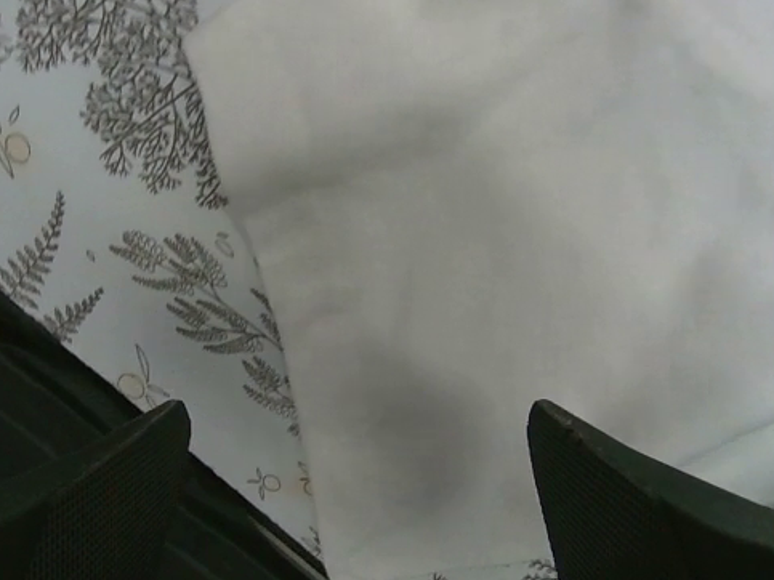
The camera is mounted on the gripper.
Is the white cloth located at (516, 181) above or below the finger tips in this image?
above
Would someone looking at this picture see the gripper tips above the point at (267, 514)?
yes
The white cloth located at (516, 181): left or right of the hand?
right
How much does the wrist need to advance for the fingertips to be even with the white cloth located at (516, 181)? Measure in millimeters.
49 mm
